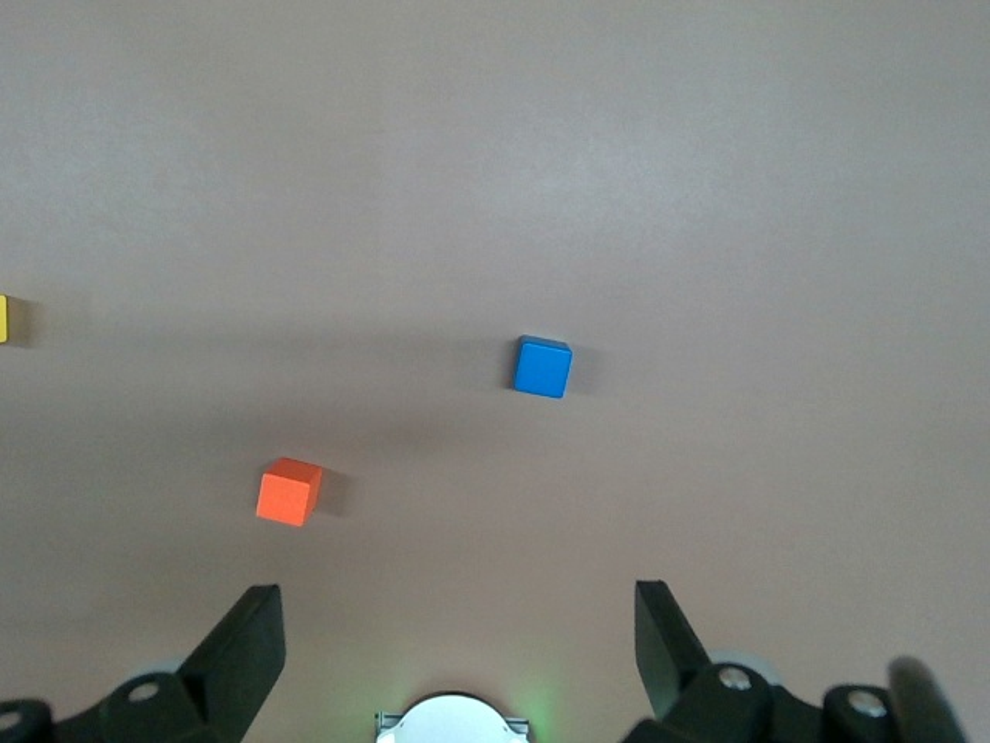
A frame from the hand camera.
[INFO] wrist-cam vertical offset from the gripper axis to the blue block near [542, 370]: up by 13 millimetres
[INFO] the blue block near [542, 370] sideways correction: right by 57 millimetres
